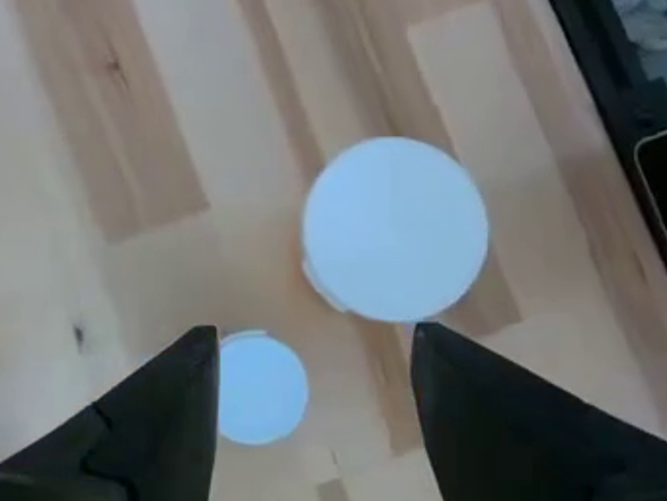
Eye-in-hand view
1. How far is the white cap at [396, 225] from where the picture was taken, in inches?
The camera is 6.0 in from the white cap at [396, 225].
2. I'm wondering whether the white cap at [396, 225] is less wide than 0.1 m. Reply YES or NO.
YES.
